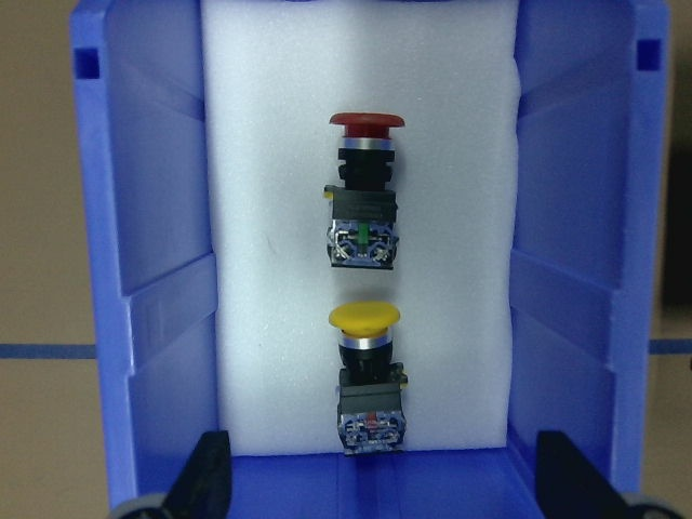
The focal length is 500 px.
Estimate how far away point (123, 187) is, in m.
0.18
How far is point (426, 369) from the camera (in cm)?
29.4
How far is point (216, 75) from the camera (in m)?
0.27
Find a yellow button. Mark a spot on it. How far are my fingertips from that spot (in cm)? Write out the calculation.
Where the fingertips would meet: at (387, 441), depth ≈ 16.0 cm
Yellow button: at (363, 319), depth ≈ 26.0 cm
Forward = object depth − fingertip depth = 26.0 − 16.0 = 10.0 cm
Right of the fingertips ≈ -0.5 cm
Down from the fingertips ≈ -2.7 cm
Total distance = √(forward² + right² + down²) = √(10.0² + (-0.5)² + (-2.7)²) = 10.4 cm
